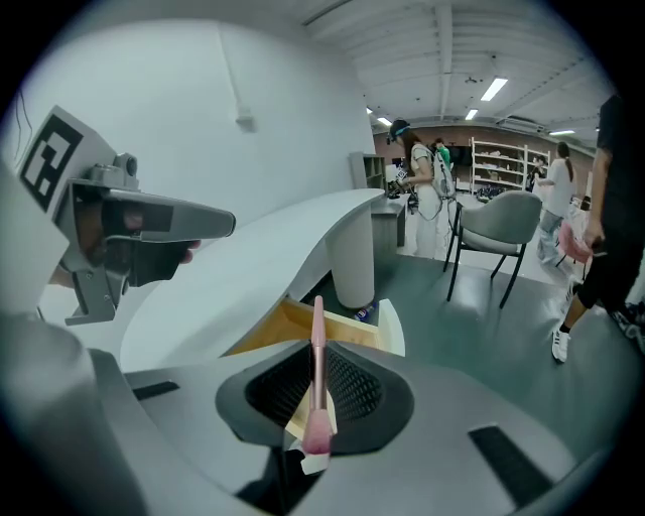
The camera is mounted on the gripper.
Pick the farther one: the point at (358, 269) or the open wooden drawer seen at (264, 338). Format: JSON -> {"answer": "point at (358, 269)"}
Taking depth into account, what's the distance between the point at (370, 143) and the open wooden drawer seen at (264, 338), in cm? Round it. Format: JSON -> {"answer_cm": 237}
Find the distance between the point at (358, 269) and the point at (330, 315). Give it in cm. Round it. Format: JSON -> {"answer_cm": 59}
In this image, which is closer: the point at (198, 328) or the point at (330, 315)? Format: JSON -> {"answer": "point at (198, 328)"}
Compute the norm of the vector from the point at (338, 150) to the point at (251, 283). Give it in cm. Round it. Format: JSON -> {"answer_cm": 146}
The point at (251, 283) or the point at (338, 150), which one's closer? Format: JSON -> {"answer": "point at (251, 283)"}
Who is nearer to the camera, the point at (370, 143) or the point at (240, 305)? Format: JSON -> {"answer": "point at (240, 305)"}
